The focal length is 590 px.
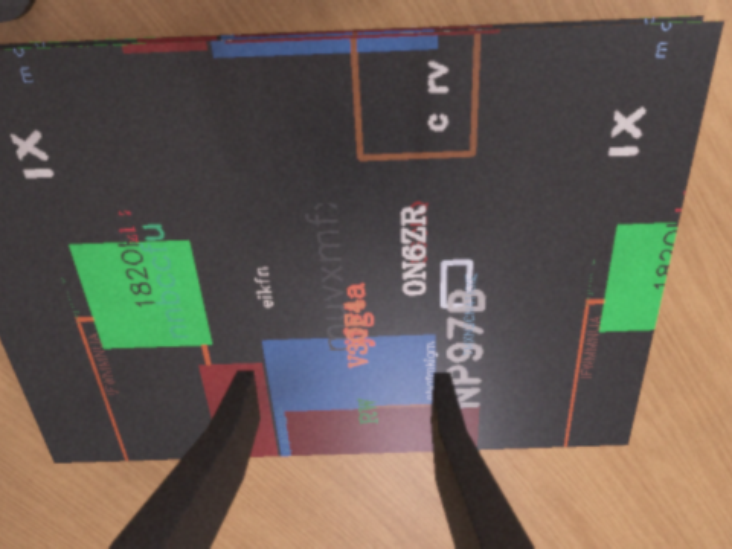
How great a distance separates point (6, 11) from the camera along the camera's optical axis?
0.509 feet

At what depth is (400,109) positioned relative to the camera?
157mm

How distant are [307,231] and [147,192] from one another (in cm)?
4.6

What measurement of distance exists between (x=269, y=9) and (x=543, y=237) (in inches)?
3.89

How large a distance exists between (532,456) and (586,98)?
14.4 cm

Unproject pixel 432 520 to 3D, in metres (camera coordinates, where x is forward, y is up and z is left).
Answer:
(0.255, -0.106, -0.029)

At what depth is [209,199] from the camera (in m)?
0.171

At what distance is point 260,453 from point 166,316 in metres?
0.065

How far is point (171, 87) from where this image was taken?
156 mm

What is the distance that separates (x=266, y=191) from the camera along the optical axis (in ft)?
0.556

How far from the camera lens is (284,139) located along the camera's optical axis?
0.162m

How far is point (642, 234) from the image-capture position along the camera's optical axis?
17.3cm

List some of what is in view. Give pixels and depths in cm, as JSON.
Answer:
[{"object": "book", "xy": [321, 224], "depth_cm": 17.4}]

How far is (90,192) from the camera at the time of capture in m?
0.171

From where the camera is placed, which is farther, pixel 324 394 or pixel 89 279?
pixel 324 394

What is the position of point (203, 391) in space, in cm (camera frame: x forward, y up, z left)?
(20.6, -4.0, 5.6)
